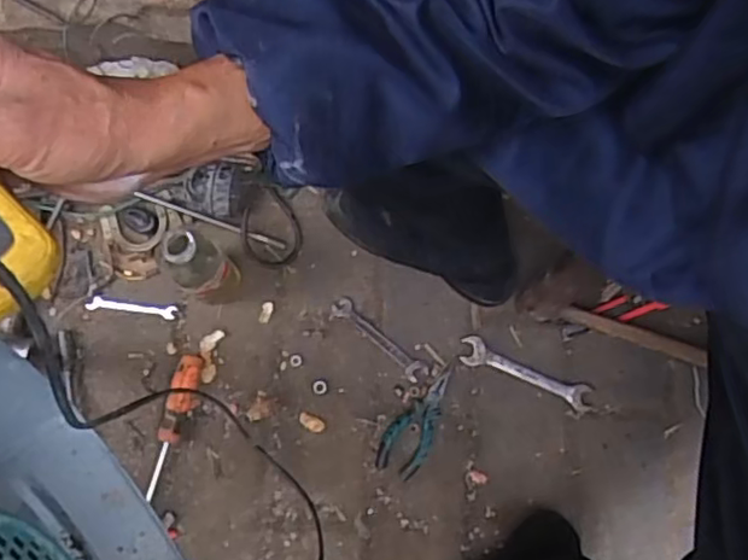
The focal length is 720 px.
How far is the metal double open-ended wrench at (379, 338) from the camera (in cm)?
92.1
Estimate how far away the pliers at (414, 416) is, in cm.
90.1
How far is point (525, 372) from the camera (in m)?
0.916
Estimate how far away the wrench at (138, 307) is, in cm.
92.3
